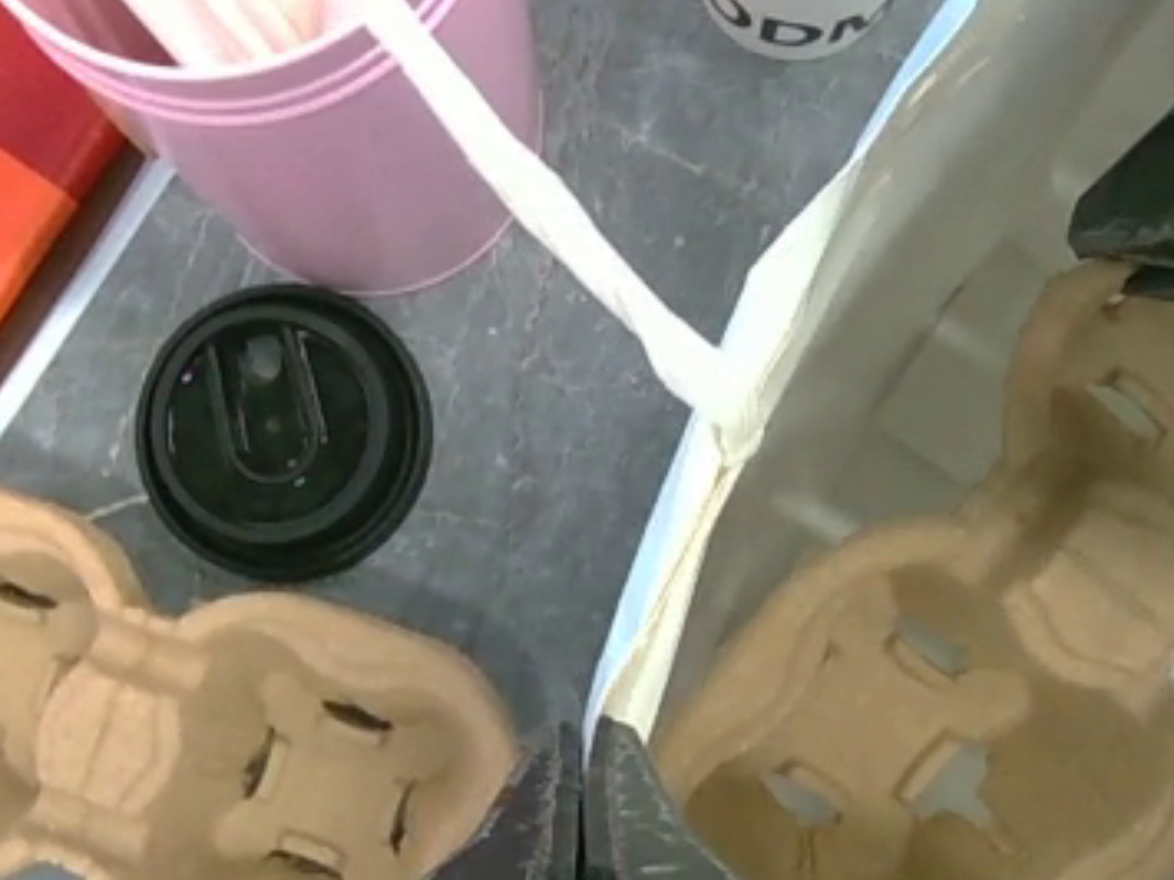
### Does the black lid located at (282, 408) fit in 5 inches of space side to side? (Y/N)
Y

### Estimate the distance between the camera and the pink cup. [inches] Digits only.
11.2

